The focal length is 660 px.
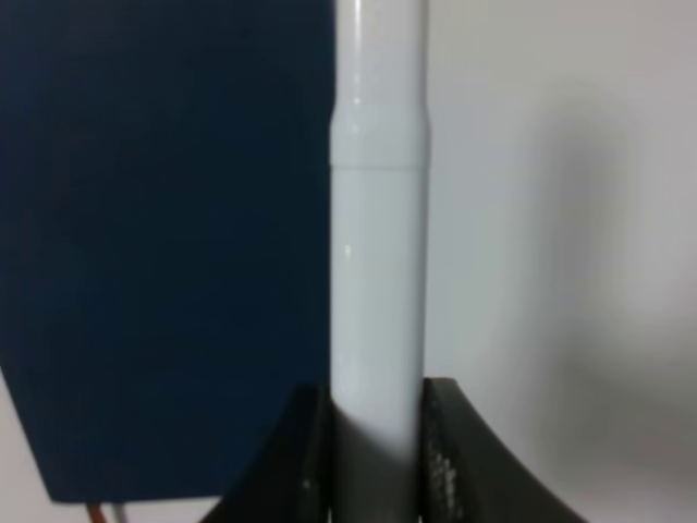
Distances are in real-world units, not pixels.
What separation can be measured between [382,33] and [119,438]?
0.22 meters

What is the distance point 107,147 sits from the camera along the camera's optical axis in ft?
0.74

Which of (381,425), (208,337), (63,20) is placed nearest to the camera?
(381,425)

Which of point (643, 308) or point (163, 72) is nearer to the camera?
point (163, 72)

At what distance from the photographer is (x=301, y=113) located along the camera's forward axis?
0.718 ft

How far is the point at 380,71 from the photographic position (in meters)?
0.10

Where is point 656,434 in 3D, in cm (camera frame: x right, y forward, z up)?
(12.5, 27.4, -7.0)

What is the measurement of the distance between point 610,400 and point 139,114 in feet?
0.69

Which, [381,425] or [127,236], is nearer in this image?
[381,425]

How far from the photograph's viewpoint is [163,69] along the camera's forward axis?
0.707ft

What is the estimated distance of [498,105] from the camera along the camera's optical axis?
234mm

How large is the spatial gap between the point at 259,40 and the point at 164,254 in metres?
0.08

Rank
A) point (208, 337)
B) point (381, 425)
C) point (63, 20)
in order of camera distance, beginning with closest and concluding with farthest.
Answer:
point (381, 425)
point (63, 20)
point (208, 337)

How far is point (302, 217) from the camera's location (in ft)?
0.76

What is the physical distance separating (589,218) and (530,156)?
33 mm

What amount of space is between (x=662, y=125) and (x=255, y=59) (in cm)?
14.2

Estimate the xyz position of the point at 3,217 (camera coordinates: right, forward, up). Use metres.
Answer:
(-0.121, 0.234, 0.016)

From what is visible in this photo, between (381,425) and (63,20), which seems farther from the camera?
(63,20)

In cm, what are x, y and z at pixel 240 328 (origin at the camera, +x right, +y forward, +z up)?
(-4.1, 24.5, -2.4)

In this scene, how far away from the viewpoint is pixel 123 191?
22.9 cm

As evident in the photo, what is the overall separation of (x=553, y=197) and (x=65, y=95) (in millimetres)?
172

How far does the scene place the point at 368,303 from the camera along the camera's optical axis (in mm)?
101

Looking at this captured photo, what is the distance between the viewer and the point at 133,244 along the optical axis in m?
0.24
